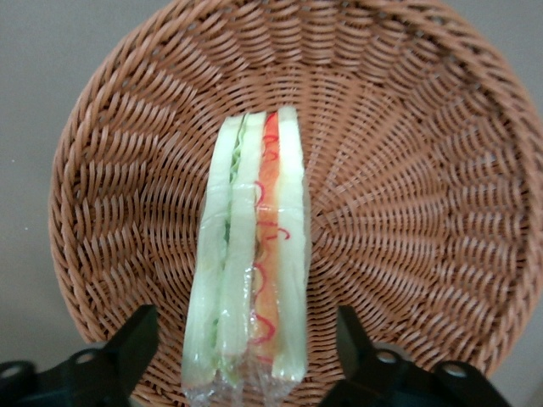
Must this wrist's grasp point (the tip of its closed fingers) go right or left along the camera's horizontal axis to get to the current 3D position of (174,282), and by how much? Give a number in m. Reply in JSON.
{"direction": "left", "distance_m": 0.061}

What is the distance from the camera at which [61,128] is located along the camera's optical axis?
0.234 metres

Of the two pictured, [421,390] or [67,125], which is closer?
[421,390]

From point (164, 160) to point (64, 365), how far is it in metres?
0.148

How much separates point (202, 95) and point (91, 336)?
0.553ft

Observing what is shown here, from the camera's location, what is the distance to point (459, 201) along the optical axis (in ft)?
0.734

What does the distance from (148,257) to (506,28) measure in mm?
295

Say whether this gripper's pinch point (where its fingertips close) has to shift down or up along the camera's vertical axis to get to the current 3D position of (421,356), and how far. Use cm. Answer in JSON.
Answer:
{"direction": "down", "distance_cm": 5.0}

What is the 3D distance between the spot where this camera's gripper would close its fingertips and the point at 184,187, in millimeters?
106

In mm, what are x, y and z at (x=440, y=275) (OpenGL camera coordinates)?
(120, -49, -235)

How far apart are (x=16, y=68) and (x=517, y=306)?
35.8 cm

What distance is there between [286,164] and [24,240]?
0.218m

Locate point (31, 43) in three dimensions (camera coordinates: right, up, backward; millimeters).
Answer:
(-166, 113, -225)

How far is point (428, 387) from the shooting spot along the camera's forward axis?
3.88 inches

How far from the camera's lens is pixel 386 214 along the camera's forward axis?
22.9 cm

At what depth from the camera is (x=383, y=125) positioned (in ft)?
0.718

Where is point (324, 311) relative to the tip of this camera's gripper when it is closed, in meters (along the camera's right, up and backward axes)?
(0.050, -0.025, -0.080)

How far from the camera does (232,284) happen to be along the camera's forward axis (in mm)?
135

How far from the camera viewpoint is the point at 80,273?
20.0 cm

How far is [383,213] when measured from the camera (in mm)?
228

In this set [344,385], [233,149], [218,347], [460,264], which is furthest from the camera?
[460,264]

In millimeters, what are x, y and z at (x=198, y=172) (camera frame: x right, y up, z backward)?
(-52, 24, -228)

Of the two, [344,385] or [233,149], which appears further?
[233,149]

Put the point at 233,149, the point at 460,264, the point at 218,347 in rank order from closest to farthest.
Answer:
the point at 218,347, the point at 233,149, the point at 460,264

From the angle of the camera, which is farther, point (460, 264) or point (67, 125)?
point (460, 264)

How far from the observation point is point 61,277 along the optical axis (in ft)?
0.647

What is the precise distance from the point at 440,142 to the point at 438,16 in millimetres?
79
